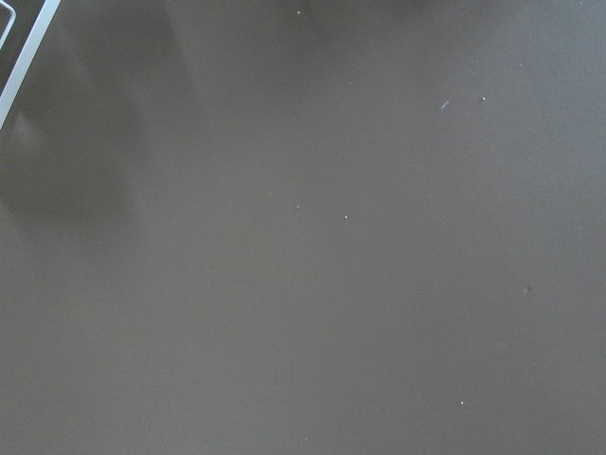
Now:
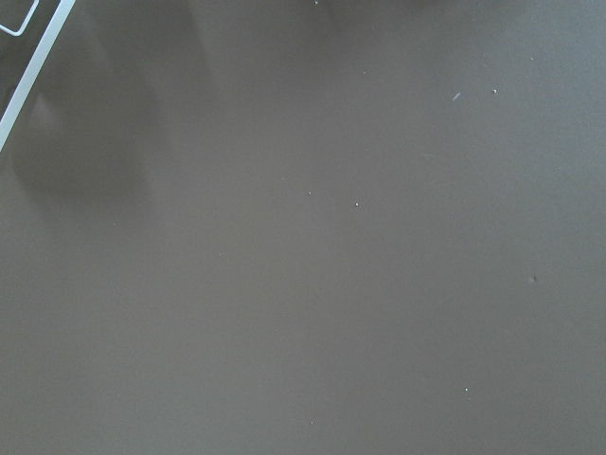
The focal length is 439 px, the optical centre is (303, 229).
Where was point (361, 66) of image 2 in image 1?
[346, 76]
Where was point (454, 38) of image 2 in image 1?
[441, 45]
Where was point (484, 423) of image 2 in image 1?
[479, 436]
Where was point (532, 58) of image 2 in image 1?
[521, 64]
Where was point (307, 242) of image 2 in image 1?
[296, 256]
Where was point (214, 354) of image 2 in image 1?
[204, 374]
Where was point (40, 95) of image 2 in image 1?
[20, 112]
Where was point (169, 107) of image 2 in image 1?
[152, 122]
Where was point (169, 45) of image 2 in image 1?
[151, 58]
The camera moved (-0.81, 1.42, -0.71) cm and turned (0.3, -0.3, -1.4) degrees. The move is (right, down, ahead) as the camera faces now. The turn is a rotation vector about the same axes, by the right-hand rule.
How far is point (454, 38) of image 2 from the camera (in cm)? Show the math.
Match in image 1: (441, 45)
Lens distortion: small
With the camera's turn undone = (441, 45) rotated by (-0.3, 0.3, 1.4) degrees = (448, 51)
Disparity in y = 51 - 38 = 13 px
Pixels from centre = 51 - 229 = -178 px
Depth = (focal length × move down - pixels from centre × move ahead) / disparity = (439 × 1.42 - (-178) × (-0.71)) / 13 = (623.38 - 126.38) / 13 = 497 / 13 = 38.2 cm
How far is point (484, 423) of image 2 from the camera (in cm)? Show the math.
Match in image 1: (479, 436)
Lens distortion: small
With the camera's turn undone = (479, 436) rotated by (-0.3, 0.3, 1.4) degrees = (477, 444)
Disparity in y = 444 - 423 = 21 px
Pixels from centre = 444 - 229 = 215 px
Depth = (focal length × move down - pixels from centre × move ahead) / disparity = (439 × 1.42 - 215 × (-0.71)) / 21 = (623.38 - (-152.65)) / 21 = 776.03 / 21 = 37.0 cm
